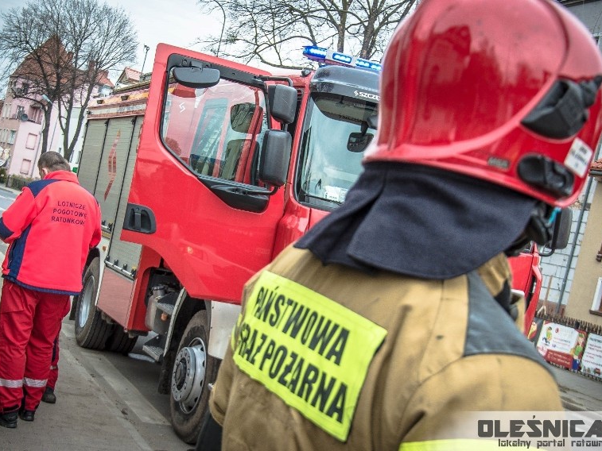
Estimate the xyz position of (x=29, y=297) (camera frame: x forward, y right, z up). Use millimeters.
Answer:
(5364, -1945, -516)

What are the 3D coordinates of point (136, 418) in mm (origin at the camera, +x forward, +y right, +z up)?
(6283, -1387, -1632)

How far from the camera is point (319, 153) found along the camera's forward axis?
576cm

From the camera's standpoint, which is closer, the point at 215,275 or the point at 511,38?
the point at 511,38

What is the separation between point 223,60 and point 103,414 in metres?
3.05

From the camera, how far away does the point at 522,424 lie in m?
1.11

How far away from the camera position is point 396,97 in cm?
151

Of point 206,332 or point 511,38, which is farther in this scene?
point 206,332

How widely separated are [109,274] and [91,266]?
3.58ft

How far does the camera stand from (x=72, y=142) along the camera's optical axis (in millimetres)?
46102

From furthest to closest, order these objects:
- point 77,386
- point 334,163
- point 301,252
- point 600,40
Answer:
1. point 600,40
2. point 77,386
3. point 334,163
4. point 301,252

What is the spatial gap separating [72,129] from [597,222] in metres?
64.0

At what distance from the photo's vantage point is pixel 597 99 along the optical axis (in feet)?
4.57

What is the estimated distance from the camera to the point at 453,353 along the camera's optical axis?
112cm

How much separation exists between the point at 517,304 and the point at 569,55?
1.67 ft

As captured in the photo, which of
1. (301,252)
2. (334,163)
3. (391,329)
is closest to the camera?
(391,329)

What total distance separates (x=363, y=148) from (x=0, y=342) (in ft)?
9.93

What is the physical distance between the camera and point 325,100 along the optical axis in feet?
19.0

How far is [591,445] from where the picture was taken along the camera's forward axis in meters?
1.76

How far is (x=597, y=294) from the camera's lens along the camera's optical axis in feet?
88.4

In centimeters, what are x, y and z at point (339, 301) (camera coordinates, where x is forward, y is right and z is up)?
(139, 7, -14)

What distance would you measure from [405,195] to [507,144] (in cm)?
22

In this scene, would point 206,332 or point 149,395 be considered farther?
point 149,395
